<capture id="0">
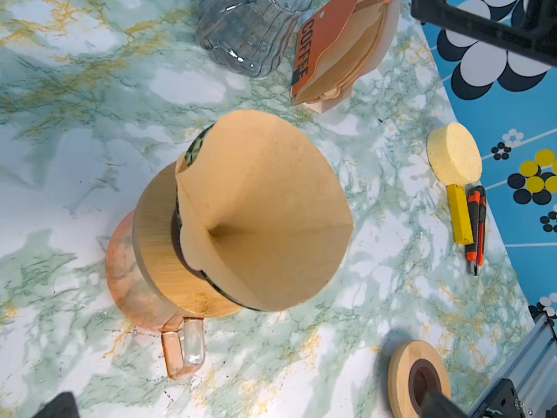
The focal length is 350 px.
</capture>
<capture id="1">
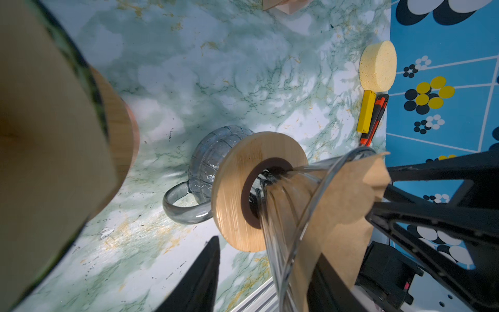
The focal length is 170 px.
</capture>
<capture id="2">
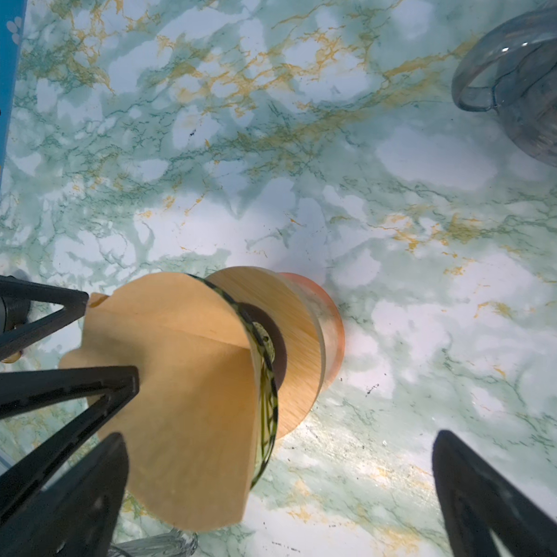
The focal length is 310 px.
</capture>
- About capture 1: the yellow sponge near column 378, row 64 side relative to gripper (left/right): Right.
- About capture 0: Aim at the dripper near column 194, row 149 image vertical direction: Up.
